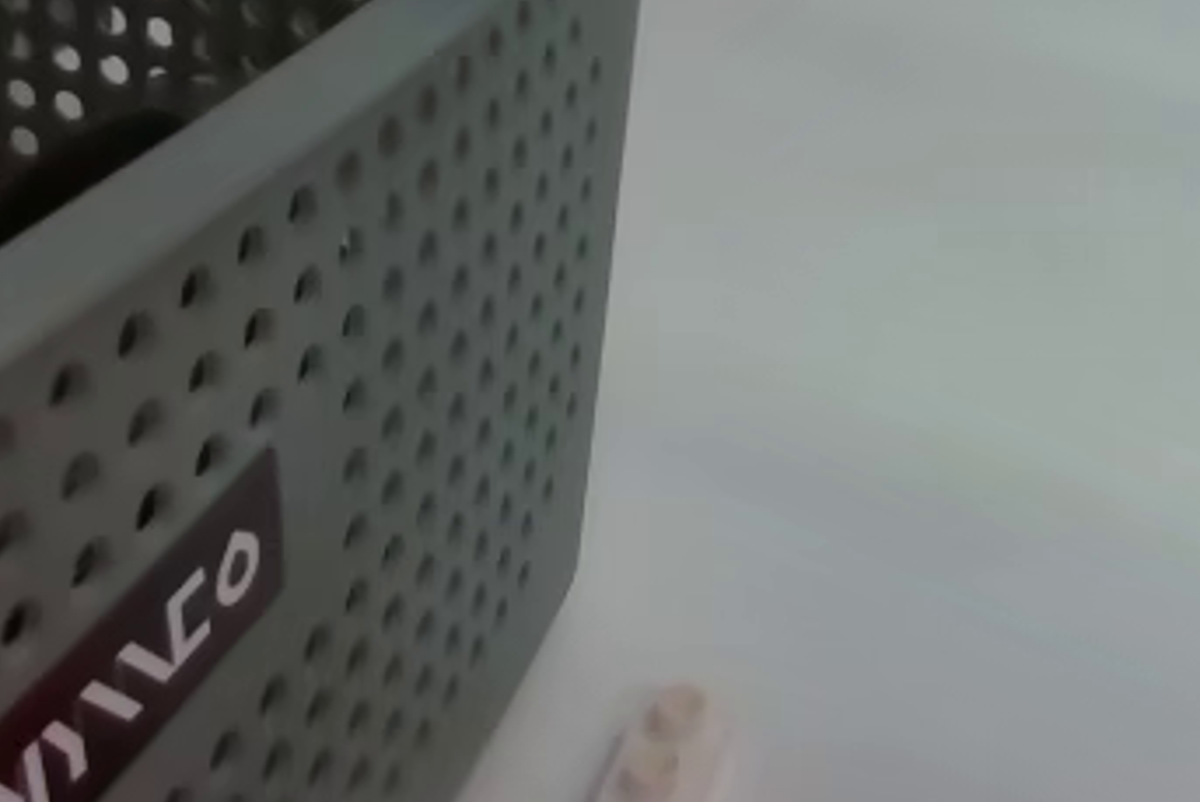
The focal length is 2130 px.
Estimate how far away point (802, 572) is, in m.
0.415
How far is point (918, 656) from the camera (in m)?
0.399
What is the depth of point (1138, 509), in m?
0.448
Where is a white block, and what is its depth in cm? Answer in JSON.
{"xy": [652, 768], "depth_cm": 35.0}
